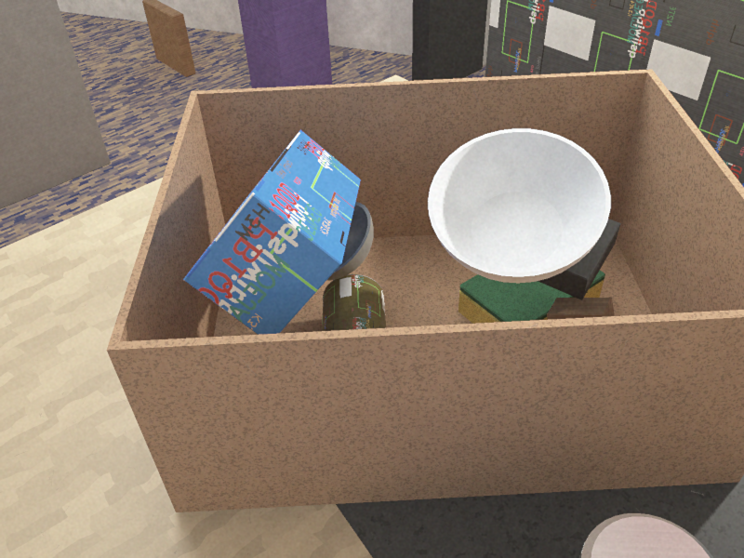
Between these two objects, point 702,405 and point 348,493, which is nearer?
point 702,405

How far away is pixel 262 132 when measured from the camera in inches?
24.38

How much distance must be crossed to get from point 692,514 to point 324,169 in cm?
36.0

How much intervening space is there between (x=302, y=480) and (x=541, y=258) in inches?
8.91

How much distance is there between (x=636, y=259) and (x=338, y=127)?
0.300 meters

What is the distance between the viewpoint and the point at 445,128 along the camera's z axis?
2.049 ft

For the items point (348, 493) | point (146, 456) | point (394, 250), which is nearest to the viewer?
point (348, 493)

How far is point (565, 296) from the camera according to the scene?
1.921 ft

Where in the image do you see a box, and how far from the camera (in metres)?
(281, 239), 0.396 metres

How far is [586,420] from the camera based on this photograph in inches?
17.11

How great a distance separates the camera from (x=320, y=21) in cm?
264.9

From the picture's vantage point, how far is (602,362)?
39.7cm

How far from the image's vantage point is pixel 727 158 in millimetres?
897

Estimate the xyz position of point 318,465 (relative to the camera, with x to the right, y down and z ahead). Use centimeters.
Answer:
(-3.5, 12.3, 45.5)

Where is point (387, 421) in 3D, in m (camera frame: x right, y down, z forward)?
(0.009, 0.088, 0.427)

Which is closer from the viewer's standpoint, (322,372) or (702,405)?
(322,372)

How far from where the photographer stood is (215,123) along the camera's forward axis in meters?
0.611

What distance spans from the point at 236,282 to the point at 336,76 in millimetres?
2682
